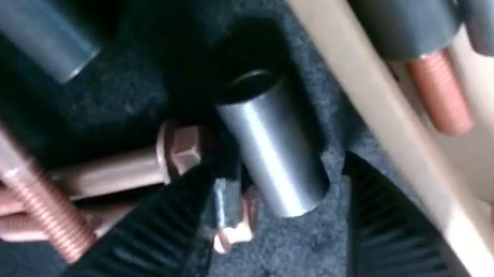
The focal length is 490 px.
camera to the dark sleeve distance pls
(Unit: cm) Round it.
Roughly 12 centimeters
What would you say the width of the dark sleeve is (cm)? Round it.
Roughly 2 centimeters
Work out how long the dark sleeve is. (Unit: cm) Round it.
Roughly 4 centimeters
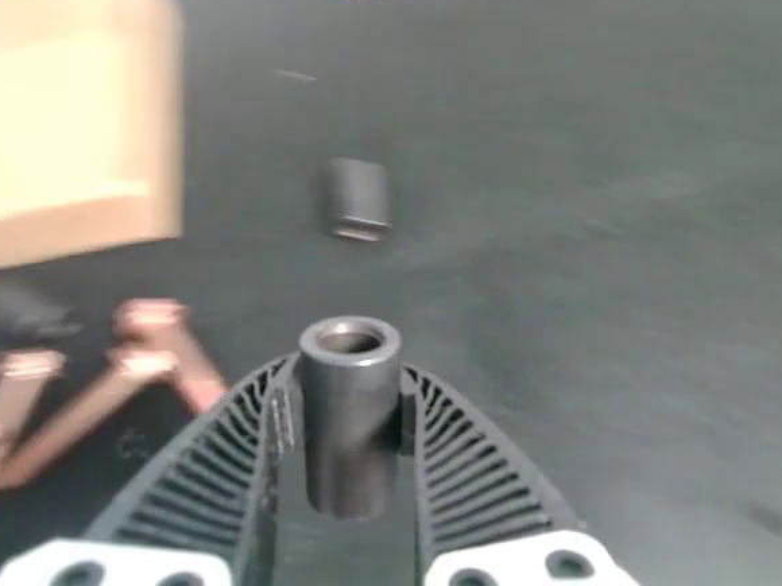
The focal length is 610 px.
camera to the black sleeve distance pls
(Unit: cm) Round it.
Roughly 12 centimeters
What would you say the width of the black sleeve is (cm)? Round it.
Roughly 2 centimeters
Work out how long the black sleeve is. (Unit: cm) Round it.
Roughly 4 centimeters
